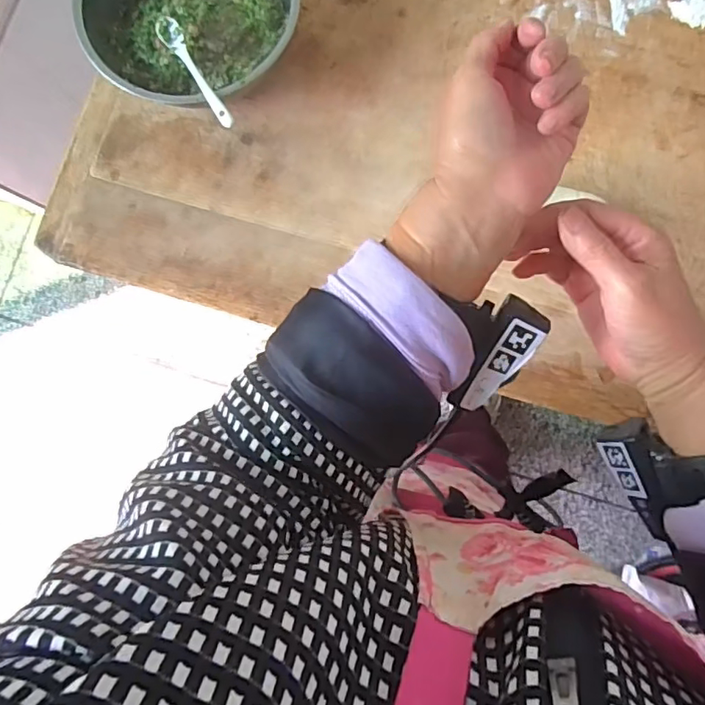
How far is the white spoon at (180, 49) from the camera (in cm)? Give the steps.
Edge pixels: (160, 17), (228, 129)
True size across the line of sight ≈ 12.9 cm
Size in the image = √((228 - 160)² + (129 - 17)²) = 131 px
Focal length ≈ 550 px
Depth = focal length · true size / size in the image = 550 · 12.9 / 131 = 54.2 cm
